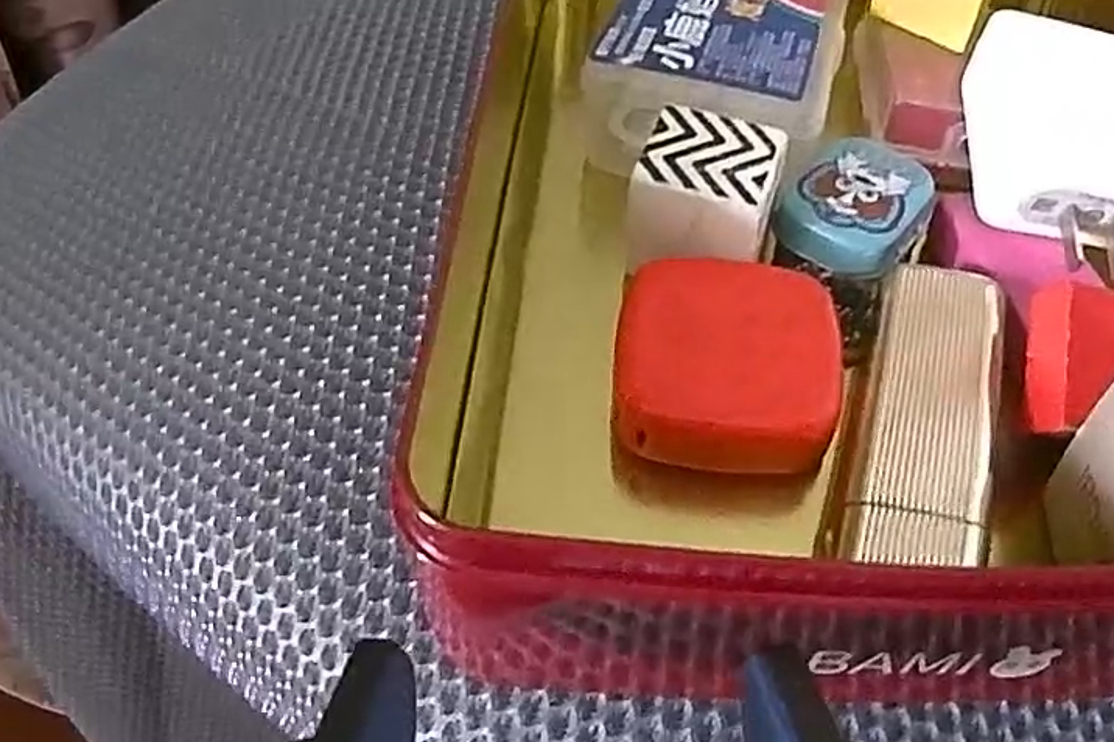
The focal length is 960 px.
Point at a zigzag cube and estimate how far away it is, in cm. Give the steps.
Position in the image: (707, 175)
Opposite edges: (628, 178), (769, 213)
Apparent span = sqrt((769 - 628)**2 + (213 - 178)**2) = 145 px
Physical span ~ 2.9 cm
Distance from the camera = focal length * physical span / apparent span = 960 * 2.9 / 145 = 19.2 cm
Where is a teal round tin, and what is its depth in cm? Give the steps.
Position in the image: (848, 206)
Opposite edges: (775, 206), (895, 265)
Apparent span = sqrt((895 - 775)**2 + (265 - 206)**2) = 134 px
Physical span ~ 2.8 cm
Distance from the camera = focal length * physical span / apparent span = 960 * 2.8 / 134 = 20.1 cm
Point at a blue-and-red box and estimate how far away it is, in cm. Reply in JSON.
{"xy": [724, 33], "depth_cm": 21.9}
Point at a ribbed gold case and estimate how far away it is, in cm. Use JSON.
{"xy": [918, 423], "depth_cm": 16.6}
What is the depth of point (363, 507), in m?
0.192
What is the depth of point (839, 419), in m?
0.179
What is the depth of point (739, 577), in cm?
12.5
